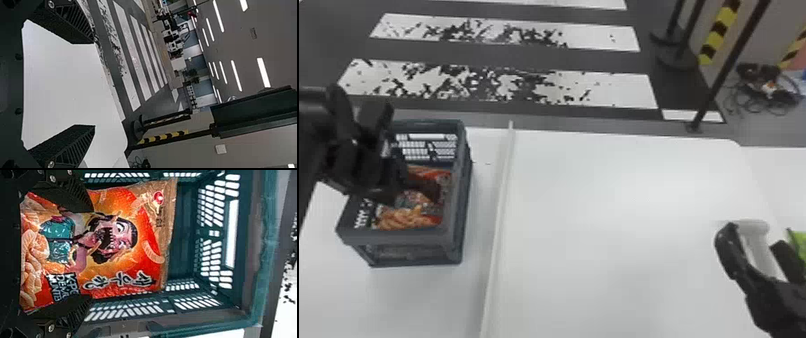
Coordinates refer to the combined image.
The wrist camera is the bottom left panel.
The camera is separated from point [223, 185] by 205 millimetres.
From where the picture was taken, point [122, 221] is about 217 millimetres away.
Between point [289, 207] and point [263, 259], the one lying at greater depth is point [289, 207].
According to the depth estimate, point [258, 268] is 155 millimetres from the camera.
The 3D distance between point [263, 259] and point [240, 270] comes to 31 millimetres.
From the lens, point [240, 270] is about 178 millimetres away.
